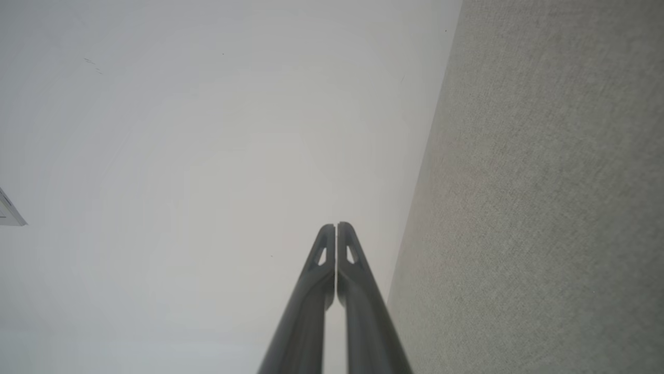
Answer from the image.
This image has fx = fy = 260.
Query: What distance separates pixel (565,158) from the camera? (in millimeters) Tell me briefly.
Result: 151 millimeters, roughly.
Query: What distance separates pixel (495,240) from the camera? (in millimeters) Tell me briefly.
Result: 215 millimeters, roughly.
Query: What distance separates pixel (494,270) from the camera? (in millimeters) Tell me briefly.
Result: 215 millimeters, roughly.
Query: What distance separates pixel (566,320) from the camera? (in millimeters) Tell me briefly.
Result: 148 millimeters, roughly.
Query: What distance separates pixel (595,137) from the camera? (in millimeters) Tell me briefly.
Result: 133 millimeters, roughly.
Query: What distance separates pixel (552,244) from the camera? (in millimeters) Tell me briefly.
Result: 159 millimeters, roughly.
